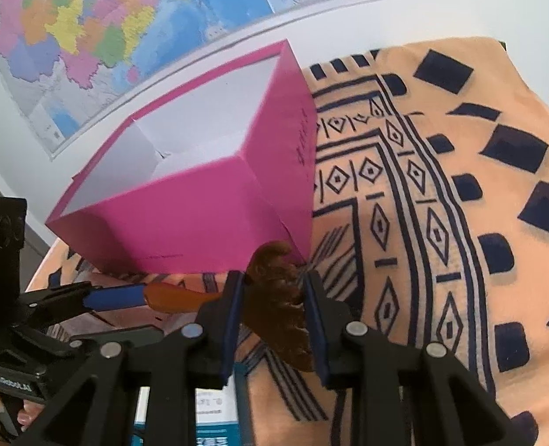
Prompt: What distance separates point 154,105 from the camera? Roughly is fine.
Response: 0.36 m.

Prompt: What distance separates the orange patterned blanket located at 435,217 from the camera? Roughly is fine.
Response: 0.17 m.

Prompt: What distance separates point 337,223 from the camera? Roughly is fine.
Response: 0.21 m.

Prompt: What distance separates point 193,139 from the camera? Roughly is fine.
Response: 0.41 m.

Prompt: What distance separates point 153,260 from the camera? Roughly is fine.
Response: 0.23 m.

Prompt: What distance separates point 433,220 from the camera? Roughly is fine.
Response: 0.17 m.

